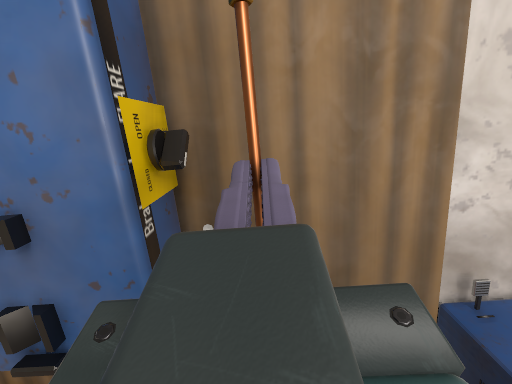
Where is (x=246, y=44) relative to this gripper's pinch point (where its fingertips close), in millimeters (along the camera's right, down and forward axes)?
(-6, -71, -25)

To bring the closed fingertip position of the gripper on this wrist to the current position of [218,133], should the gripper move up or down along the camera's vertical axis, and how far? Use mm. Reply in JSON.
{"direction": "up", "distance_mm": 47}

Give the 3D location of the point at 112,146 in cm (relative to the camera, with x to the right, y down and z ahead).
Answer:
(-9.7, -3.1, 16.7)

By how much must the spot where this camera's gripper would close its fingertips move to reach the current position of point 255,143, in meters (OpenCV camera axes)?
(-0.001, -0.016, -0.010)

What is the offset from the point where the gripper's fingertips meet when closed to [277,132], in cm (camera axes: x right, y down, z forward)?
(2.2, -4.8, 8.9)

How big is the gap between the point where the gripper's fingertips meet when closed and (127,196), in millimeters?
95

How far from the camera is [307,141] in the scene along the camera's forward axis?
0.259 m

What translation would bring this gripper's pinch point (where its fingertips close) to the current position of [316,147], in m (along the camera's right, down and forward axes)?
(0.064, -0.032, 0.092)

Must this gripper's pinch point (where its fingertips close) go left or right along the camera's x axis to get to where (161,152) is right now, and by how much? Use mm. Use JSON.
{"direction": "left", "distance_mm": 83}

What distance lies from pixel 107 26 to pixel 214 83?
0.099 metres

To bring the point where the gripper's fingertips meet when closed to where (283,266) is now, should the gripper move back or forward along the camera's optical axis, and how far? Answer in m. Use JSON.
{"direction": "back", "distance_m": 0.127}

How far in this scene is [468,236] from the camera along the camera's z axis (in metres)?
1.216

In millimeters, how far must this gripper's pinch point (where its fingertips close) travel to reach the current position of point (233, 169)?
21

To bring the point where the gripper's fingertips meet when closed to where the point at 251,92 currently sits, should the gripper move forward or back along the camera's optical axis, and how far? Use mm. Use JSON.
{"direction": "back", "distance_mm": 18}

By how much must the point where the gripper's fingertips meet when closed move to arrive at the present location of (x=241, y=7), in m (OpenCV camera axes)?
(-0.008, -0.089, -0.030)

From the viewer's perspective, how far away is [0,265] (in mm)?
190

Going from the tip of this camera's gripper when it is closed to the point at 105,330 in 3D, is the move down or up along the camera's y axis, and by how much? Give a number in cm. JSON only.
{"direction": "down", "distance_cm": 4.7}

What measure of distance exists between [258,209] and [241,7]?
120 mm

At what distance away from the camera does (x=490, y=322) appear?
1152mm
